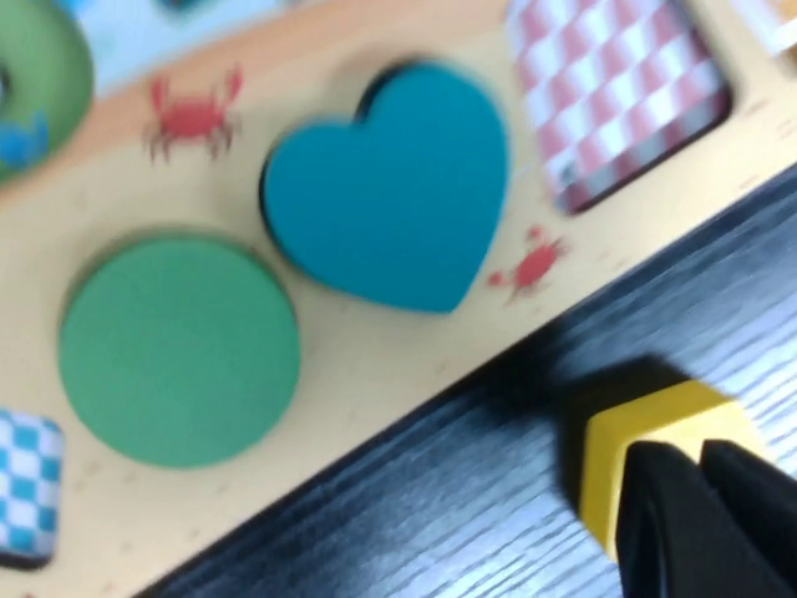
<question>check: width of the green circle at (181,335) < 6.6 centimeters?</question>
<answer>Yes.</answer>
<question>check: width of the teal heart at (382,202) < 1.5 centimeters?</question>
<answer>No.</answer>
